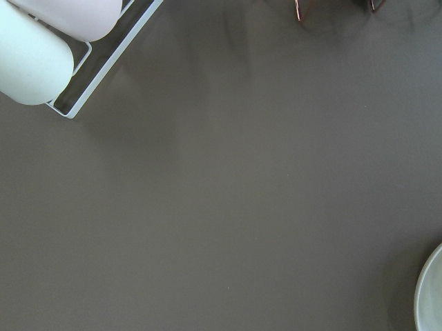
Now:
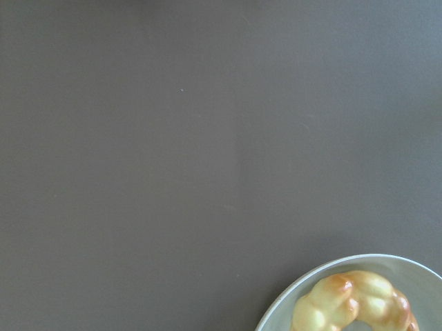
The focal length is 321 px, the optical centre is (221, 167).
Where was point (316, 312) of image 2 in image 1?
out of view
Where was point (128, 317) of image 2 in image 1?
[334, 252]
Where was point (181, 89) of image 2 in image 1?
[366, 106]
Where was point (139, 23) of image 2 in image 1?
[338, 63]
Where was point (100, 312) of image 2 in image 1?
[317, 247]
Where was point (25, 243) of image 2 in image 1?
[272, 202]
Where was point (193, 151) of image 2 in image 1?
[374, 146]
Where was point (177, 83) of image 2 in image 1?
[363, 101]
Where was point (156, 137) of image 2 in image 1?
[350, 137]
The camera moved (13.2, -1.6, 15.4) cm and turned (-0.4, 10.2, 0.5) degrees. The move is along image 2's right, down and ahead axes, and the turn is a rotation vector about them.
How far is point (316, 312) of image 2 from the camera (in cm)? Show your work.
In image 1: out of view, so can't triangulate
Estimated depth ≈ 23.5 cm
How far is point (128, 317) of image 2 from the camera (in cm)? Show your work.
In image 1: (334, 252)
Lens distortion: small
Corrected for the turn = (334, 252) rotated by (0.4, -10.2, -0.5) degrees = (273, 245)
Shift in x = 273 − 128 = 145 px
Pixels from centre = 273 − 221 = 52 px
Depth = (focal length × move right − pixels from centre × move ahead) ÷ shift = (321 × 13.2 − 52 × 15.4) ÷ 145 = (4237.2 − 800.8) ÷ 145 = 3436.4 ÷ 145 = 23.7 cm
